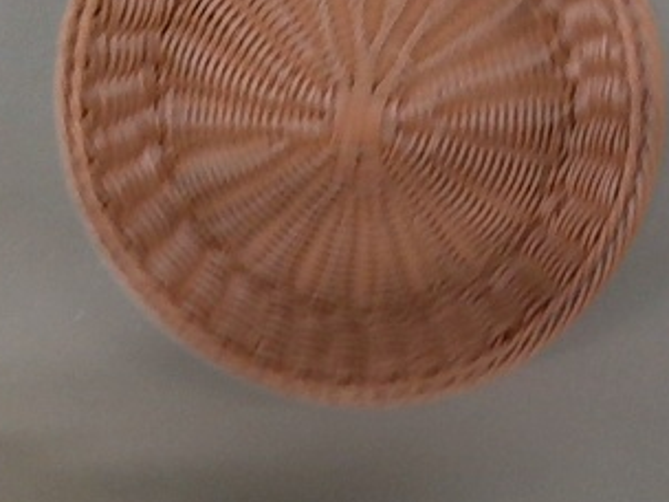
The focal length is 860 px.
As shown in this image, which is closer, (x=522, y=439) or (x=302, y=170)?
(x=302, y=170)

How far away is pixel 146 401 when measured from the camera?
1.754 ft

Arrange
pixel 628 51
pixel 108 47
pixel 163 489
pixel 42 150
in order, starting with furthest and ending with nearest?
1. pixel 163 489
2. pixel 42 150
3. pixel 108 47
4. pixel 628 51

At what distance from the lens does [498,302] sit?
18.05 inches

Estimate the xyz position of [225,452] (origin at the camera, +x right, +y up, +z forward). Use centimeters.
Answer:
(-6.8, -12.8, 53.8)

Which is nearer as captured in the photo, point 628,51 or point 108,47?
point 628,51

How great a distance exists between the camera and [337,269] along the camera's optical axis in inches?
19.00

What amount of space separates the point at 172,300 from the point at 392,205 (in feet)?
0.421

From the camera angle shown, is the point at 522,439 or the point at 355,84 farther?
the point at 522,439

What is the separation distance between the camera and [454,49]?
1.439 feet

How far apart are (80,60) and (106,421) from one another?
232 mm

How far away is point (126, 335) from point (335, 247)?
144 mm

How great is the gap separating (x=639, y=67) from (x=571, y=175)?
72mm

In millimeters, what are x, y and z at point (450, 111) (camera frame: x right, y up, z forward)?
(61, 72, 448)

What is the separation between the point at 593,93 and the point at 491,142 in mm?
58

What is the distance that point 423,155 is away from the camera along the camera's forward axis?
0.457 m

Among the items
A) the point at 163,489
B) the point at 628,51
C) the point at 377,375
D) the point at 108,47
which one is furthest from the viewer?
the point at 163,489

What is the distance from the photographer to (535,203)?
0.455 metres

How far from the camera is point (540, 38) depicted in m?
0.432

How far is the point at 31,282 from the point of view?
0.519 meters

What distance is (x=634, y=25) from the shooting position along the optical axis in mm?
382

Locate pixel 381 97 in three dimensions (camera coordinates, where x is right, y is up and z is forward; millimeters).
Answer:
(25, 79, 450)

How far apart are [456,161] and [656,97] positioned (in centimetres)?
10.9
